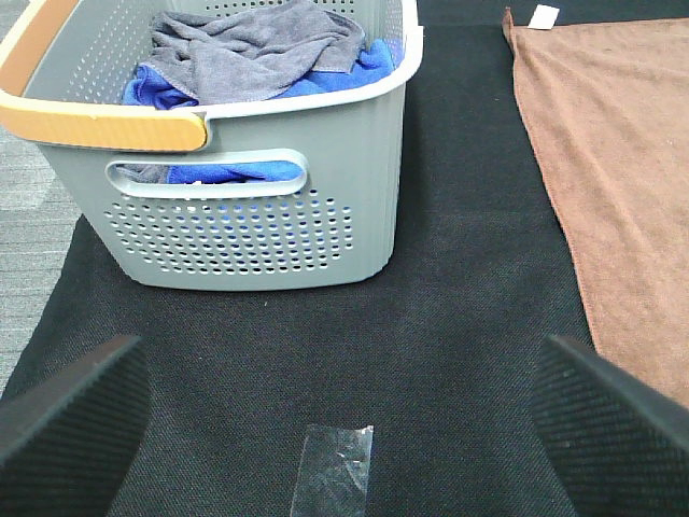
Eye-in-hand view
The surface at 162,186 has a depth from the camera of 34 cm.
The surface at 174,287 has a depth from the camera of 43 cm.
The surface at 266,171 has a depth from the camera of 40 cm.
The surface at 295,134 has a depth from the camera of 30 cm.
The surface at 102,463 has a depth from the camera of 10 cm.
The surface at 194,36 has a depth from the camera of 57 cm.
